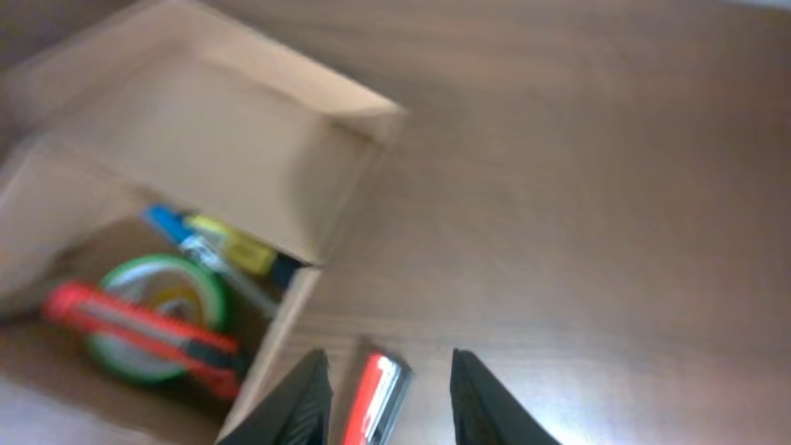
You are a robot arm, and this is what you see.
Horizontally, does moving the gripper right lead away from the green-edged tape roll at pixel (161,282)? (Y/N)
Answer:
Y
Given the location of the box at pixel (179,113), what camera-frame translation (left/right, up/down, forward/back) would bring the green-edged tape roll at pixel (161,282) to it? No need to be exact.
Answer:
right: 38 mm; up: 128 mm; back: 42 mm
